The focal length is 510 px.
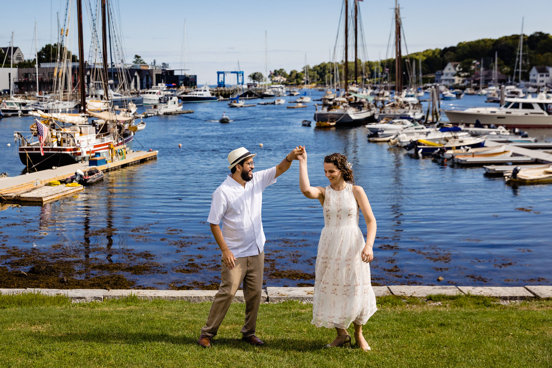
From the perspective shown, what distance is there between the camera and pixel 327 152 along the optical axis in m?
43.0

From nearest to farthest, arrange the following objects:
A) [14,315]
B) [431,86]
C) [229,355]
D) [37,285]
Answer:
[229,355], [14,315], [37,285], [431,86]

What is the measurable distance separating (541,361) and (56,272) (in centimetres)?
978

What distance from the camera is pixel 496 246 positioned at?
1419 centimetres

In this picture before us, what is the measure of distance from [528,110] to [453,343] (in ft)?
183

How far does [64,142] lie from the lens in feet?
96.0

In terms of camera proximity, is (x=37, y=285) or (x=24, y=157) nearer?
(x=37, y=285)

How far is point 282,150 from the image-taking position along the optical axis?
45969 millimetres

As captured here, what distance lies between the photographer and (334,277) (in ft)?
17.0

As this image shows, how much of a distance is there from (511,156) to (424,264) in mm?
23735

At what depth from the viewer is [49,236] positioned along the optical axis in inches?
594

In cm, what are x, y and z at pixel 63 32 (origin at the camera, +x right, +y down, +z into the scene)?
(-1498, -1065, 3588)

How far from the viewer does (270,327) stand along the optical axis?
6281mm

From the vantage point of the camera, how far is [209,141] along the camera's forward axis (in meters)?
54.3

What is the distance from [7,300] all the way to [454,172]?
88.3 feet

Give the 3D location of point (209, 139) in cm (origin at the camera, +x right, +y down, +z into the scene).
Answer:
(-729, -485, 5597)

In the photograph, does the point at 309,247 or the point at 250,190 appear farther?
the point at 309,247

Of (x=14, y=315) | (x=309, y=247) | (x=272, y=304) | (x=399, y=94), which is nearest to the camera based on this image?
(x=14, y=315)

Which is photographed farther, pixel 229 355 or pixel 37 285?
pixel 37 285

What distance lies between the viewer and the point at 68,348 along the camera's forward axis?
17.3ft

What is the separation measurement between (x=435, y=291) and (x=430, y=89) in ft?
170

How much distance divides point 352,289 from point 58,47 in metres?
40.4

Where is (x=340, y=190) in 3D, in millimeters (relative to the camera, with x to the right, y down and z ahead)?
(658, 65, 5223)
